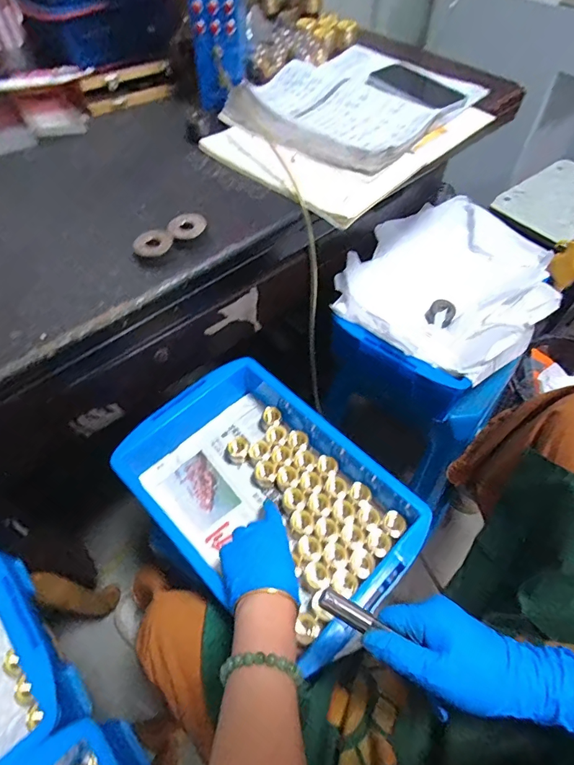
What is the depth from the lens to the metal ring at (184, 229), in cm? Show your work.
Edge pixels: (166, 227), (206, 227)
True size across the view ~ 4.3 cm
Apparent size = 206 - 166 = 40 px
Focal length ~ 430 px
Depth = focal length * true size / apparent size = 430 * 4.3 / 40 = 46.2 cm
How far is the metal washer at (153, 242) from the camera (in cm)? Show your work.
Edge pixels: (132, 244), (173, 243)
True size across the view ~ 4.2 cm
Apparent size = sqrt((173 - 132)**2 + (244 - 243)**2) = 41 px
Depth = focal length * true size / apparent size = 430 * 4.2 / 41 = 44.0 cm
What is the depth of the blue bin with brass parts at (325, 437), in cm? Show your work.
Edge pixels: (126, 439), (358, 644)
True size across the view ~ 40.3 cm
Apparent size = sqrt((358 - 126)**2 + (644 - 439)**2) = 310 px
Depth = focal length * true size / apparent size = 430 * 40.3 / 310 = 55.9 cm
